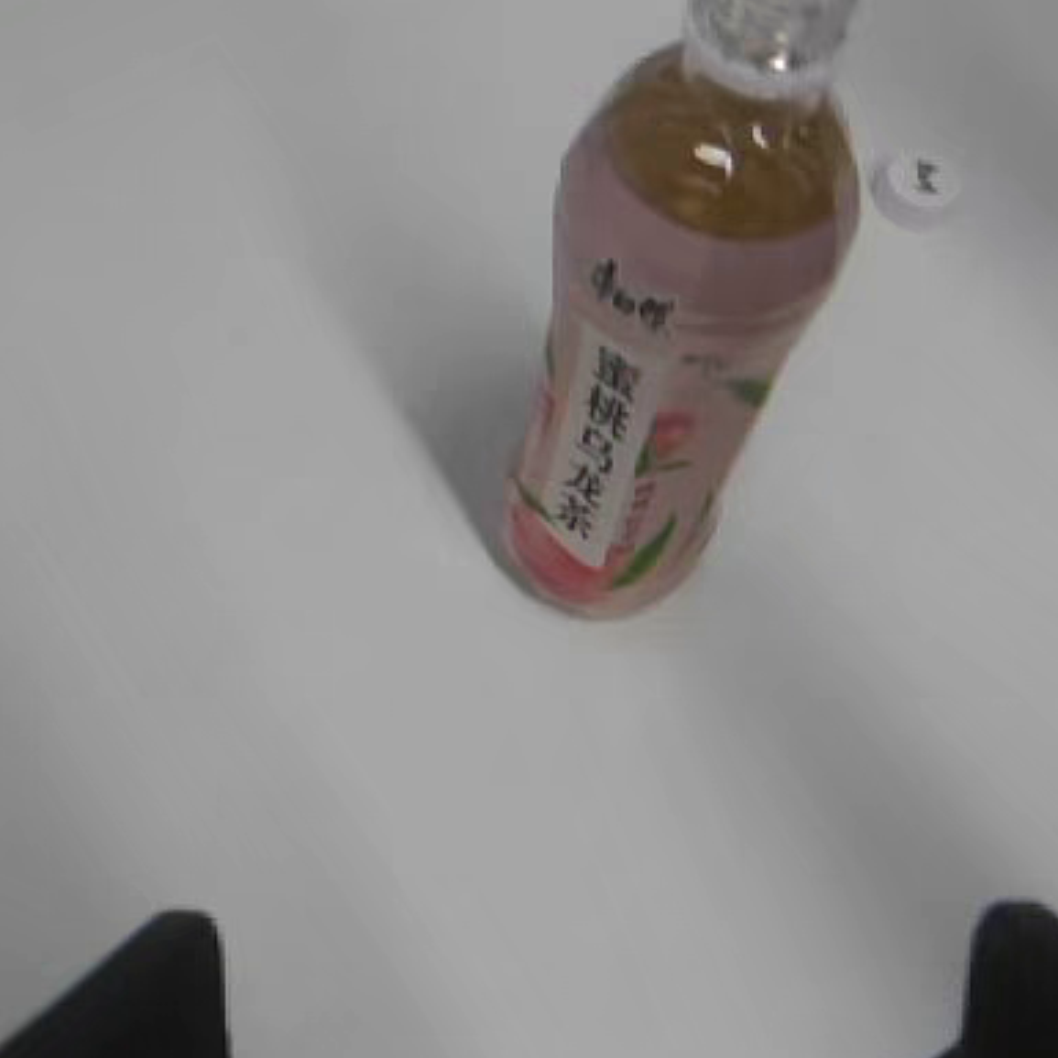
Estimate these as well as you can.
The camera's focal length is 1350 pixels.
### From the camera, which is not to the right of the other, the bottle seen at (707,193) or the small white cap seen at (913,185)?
the bottle

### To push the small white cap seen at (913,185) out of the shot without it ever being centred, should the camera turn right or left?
left

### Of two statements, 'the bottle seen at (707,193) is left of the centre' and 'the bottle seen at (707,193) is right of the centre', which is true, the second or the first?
the second

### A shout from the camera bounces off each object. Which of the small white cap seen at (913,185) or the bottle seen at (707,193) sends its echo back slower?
the small white cap

